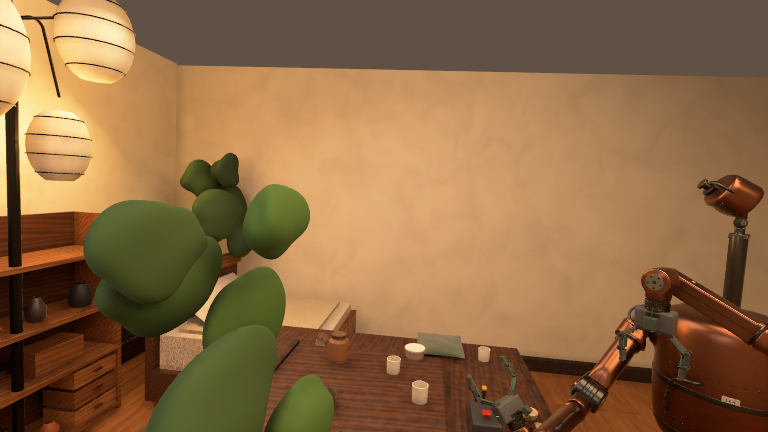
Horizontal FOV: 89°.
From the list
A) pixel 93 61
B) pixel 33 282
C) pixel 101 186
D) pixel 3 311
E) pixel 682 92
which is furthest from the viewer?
pixel 682 92

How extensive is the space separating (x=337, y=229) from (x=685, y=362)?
126.65 inches

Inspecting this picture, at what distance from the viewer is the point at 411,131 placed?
3852 mm

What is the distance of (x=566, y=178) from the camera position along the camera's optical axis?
12.188 ft

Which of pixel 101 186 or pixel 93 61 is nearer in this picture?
pixel 93 61

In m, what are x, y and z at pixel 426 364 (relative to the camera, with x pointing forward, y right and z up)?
(2.098, 0.227, -0.794)

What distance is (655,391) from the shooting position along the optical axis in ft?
4.830

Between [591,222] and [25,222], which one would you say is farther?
[591,222]

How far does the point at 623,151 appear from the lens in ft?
11.938

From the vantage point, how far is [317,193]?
13.150 ft

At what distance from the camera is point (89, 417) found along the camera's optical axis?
2.643m

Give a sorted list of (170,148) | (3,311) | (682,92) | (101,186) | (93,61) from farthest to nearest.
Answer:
(170,148)
(682,92)
(101,186)
(3,311)
(93,61)

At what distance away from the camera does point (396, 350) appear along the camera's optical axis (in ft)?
7.751

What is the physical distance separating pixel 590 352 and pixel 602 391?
275.1 cm

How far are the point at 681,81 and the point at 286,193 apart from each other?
4.114 meters

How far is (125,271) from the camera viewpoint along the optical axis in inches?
23.71

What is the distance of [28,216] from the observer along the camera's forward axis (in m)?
2.472

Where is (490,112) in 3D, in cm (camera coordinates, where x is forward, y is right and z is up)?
(375.2, 101.8, 98.9)

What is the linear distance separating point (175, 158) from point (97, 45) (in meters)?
2.099

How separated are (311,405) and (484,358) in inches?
65.28

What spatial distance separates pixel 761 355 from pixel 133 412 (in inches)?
138.58

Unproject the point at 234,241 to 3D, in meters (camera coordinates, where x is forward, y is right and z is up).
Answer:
(3.596, -1.370, -0.234)

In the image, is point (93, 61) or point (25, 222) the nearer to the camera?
point (93, 61)
